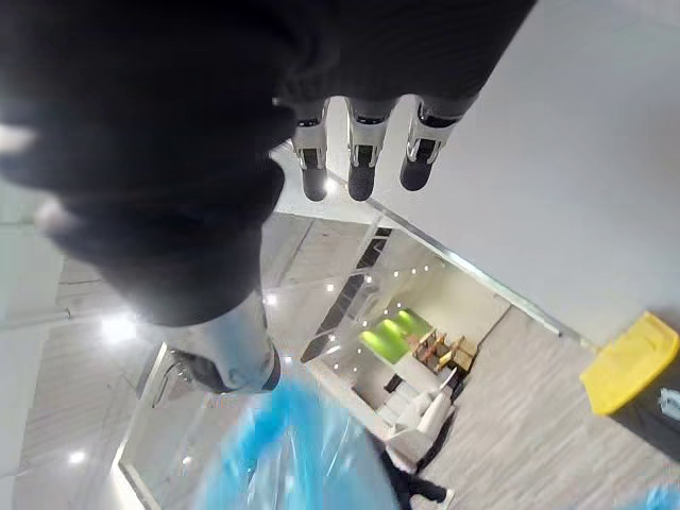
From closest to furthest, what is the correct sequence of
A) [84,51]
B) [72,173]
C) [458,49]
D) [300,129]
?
[84,51]
[72,173]
[458,49]
[300,129]

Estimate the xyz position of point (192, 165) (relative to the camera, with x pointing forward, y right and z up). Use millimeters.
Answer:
(79, -34, 25)

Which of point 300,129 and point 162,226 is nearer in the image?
point 162,226

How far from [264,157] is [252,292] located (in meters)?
0.065

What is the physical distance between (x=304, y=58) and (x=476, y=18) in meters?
0.046

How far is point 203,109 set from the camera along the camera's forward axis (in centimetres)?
7.3

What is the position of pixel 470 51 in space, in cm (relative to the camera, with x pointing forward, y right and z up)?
(9.2, 4.0, 6.3)

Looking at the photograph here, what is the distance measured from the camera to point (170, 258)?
75mm

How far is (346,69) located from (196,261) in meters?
0.076

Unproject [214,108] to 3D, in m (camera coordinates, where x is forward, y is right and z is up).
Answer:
(0.074, -0.027, 0.036)

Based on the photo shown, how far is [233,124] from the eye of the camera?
78 millimetres

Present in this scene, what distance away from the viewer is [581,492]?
158.7 centimetres

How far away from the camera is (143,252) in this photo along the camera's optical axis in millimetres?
87

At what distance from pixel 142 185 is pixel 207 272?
2.5 cm

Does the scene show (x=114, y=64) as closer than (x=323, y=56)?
Yes

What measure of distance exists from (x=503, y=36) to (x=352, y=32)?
0.044m

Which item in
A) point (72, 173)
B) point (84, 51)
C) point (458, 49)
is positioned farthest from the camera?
point (458, 49)

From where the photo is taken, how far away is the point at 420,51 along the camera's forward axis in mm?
92

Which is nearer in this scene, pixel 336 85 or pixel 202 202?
pixel 202 202

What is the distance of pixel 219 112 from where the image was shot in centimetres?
7.5

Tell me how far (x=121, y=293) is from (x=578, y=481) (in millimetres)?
2369

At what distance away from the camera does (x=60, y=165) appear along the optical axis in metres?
0.067

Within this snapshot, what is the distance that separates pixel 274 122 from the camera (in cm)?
7.1
